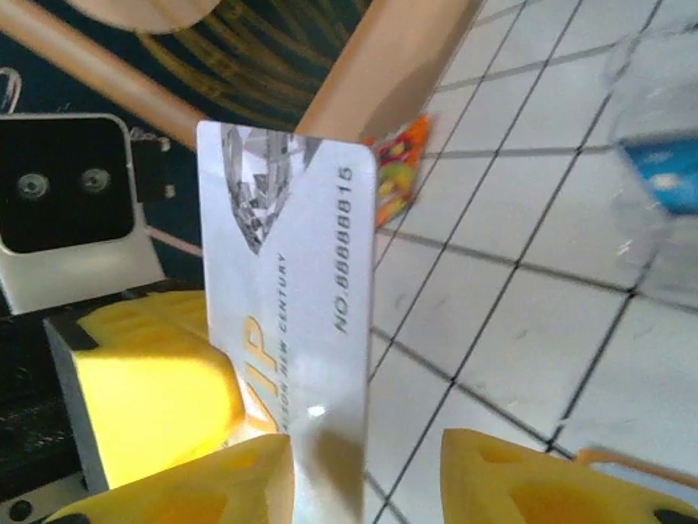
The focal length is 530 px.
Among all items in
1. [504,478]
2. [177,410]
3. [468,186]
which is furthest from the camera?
[468,186]

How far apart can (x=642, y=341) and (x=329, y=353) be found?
259 mm

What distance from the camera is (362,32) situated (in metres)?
0.72

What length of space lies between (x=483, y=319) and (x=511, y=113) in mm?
220

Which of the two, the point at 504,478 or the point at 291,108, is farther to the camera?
the point at 291,108

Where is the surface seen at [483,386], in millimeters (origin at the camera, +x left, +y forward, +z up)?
(-93, 361, -86)

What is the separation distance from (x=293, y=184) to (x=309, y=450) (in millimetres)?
49

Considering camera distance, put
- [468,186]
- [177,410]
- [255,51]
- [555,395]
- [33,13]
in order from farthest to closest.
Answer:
[255,51] → [33,13] → [468,186] → [555,395] → [177,410]

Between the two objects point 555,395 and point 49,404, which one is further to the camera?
point 555,395

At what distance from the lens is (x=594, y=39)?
0.45m

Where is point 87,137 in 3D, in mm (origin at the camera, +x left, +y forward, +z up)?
(85, 170, 40)

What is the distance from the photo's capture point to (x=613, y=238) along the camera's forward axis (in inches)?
13.07

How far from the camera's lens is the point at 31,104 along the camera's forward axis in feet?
1.92

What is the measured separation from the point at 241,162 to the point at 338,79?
669 mm

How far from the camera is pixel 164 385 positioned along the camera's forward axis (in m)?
0.11

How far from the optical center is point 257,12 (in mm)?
666

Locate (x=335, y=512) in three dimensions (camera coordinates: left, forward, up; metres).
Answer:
(0.002, 0.095, -0.046)

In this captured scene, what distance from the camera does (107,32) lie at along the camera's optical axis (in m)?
0.61

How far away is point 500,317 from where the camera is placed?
0.38 m

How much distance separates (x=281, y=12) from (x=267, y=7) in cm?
1.8

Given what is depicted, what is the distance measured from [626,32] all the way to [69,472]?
18.74 inches

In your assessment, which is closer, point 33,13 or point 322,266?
point 322,266

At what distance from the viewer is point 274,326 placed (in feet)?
0.32
